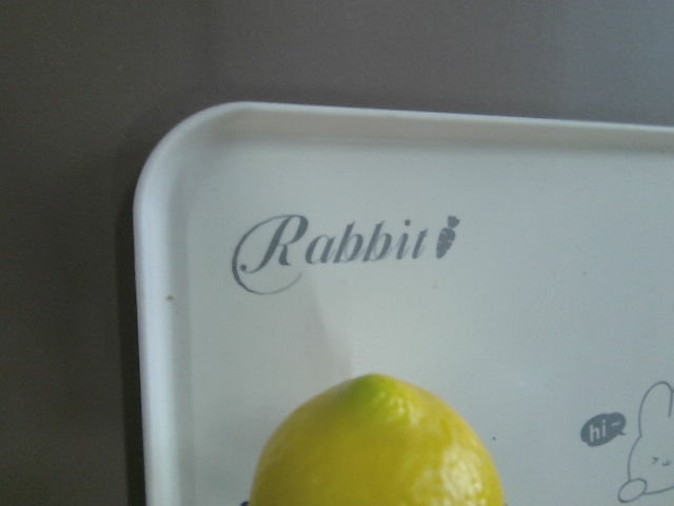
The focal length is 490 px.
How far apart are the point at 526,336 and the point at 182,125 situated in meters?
0.154

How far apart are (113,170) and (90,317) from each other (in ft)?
0.146

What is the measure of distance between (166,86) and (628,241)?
19.9 centimetres

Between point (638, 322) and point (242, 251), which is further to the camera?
point (638, 322)

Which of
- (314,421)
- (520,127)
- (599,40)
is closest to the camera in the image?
(314,421)

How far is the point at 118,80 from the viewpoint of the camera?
0.466 feet

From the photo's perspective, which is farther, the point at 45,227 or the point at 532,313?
the point at 532,313

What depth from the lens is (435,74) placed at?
0.594ft

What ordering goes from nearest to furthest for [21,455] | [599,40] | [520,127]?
[21,455], [520,127], [599,40]

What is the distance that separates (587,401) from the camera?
0.218 metres

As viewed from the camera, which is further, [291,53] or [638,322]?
[638,322]

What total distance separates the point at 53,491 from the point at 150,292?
0.068m

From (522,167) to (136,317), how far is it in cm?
15.2

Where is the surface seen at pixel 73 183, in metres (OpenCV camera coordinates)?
(-0.076, -0.021, 0.141)

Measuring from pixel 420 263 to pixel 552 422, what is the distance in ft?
0.324

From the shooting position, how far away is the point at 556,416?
21.3cm

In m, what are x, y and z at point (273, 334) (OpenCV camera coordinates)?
(-0.021, 0.026, 0.163)

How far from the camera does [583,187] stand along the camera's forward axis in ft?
0.674

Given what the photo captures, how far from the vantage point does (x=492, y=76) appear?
0.622 feet

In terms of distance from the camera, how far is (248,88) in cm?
15.6

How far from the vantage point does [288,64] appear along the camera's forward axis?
16.1cm

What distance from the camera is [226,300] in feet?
0.517

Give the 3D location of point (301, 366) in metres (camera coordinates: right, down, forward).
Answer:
(-0.012, 0.038, 0.167)
